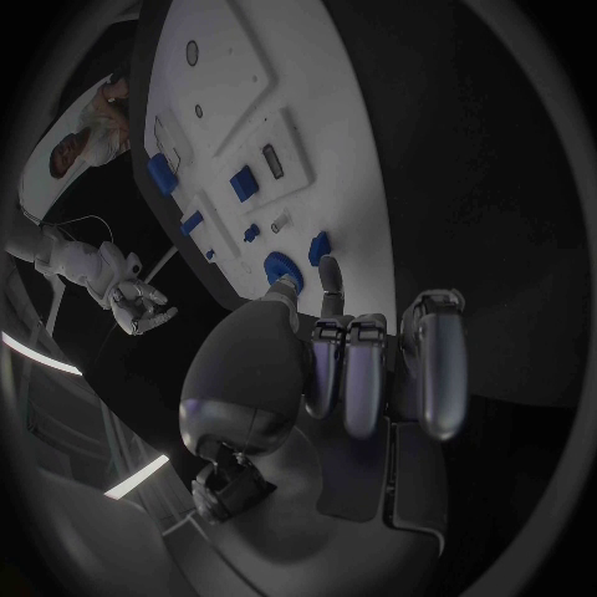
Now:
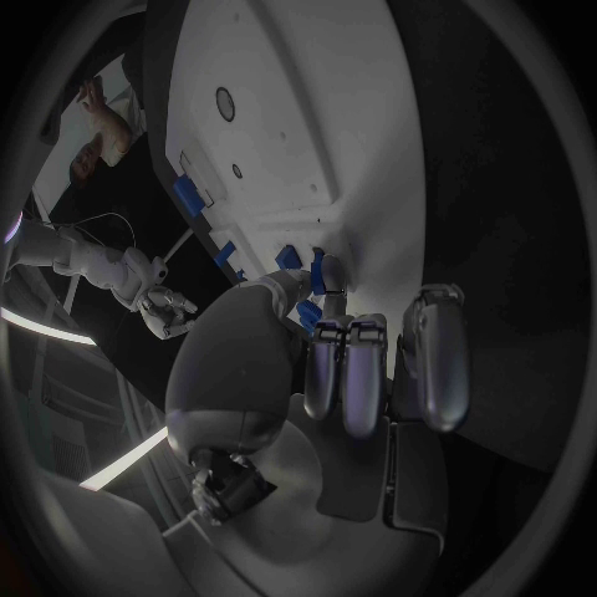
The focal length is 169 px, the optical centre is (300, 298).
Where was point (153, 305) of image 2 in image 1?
[124, 298]
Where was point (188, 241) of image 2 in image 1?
[169, 262]
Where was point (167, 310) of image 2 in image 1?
[137, 304]
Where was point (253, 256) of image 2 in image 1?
[219, 221]
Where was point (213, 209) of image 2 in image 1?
[182, 183]
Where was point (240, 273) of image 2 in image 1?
[210, 253]
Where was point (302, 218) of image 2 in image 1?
[253, 129]
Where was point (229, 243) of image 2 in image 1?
[196, 213]
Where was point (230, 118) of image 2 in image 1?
[194, 62]
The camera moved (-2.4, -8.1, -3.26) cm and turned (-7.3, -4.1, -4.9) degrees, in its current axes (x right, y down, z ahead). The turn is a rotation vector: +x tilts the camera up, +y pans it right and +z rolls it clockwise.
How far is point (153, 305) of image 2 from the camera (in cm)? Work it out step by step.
In image 1: (124, 298)
Lens distortion: too large to triangulate
Depth by eye ≈ 29.2 cm
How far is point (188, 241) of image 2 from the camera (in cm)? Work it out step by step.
In image 1: (169, 262)
Lens distortion: too large to triangulate
Depth by eye ≈ 108.1 cm
